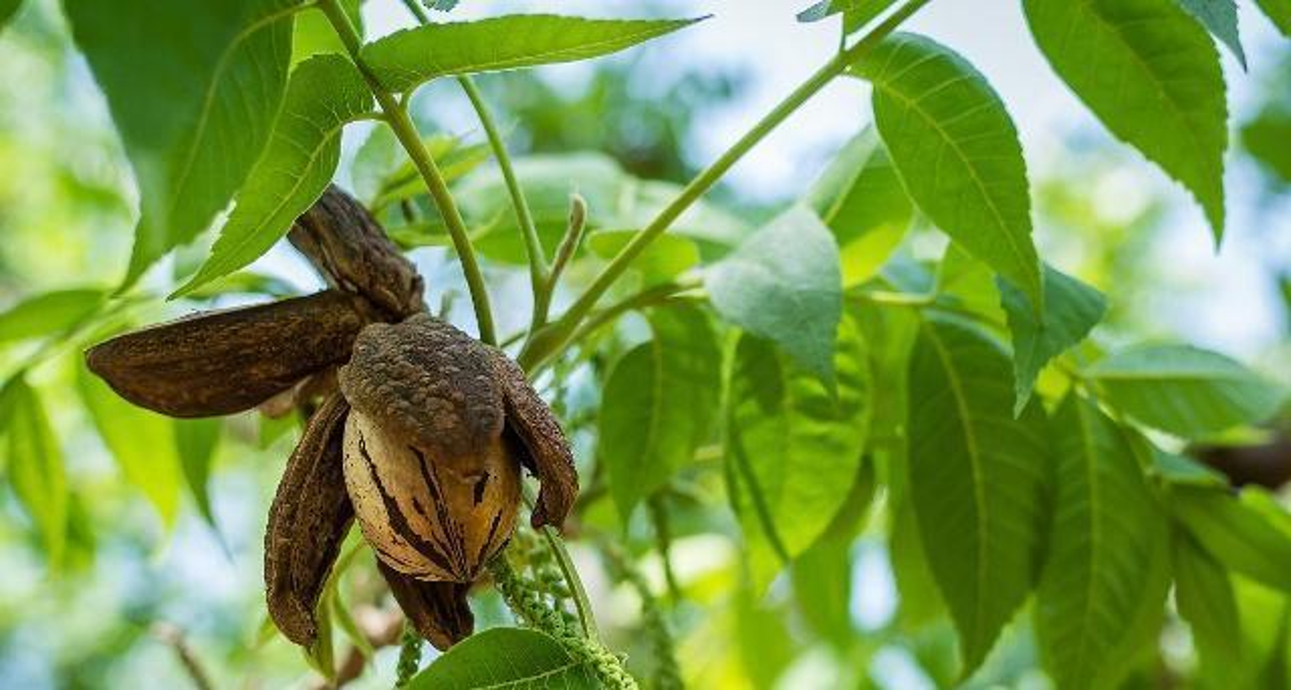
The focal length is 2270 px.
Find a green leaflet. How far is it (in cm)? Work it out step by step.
Position in the image: (973, 479)
Endpoints: (957, 321), (985, 656)
Apparent size = √((985 - 957)² + (656 - 321)²) = 336 px
True size ≈ 6.1 cm
Depth = focal length × true size / apparent size = 2270 × 6.1 / 336 = 41.2 cm
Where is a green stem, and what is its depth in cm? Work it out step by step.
Position in the image: (513, 190)
Endpoints: (468, 77), (539, 319)
Apparent size = √((539 - 468)² + (319 - 77)²) = 252 px
True size ≈ 4.0 cm
Depth = focal length × true size / apparent size = 2270 × 4.0 / 252 = 36.0 cm
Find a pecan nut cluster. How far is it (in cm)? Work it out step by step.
Position in the image: (366, 426)
Endpoints: (232, 309), (503, 543)
Apparent size = √((503 - 232)² + (543 - 309)²) = 358 px
True size ≈ 5.1 cm
Depth = focal length × true size / apparent size = 2270 × 5.1 / 358 = 32.3 cm
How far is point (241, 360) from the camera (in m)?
0.342
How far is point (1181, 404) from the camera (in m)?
0.438
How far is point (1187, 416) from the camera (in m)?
0.440
